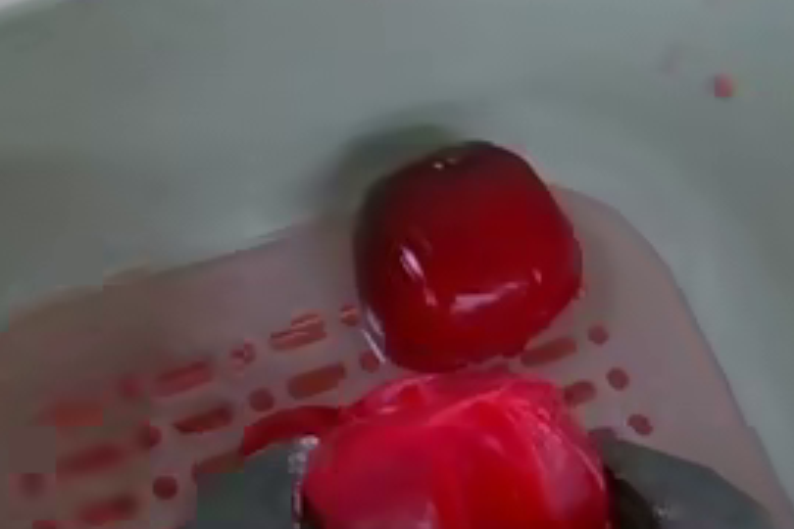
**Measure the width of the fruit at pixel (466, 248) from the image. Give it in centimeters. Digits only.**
3.1

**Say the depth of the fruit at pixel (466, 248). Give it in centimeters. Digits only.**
16.1

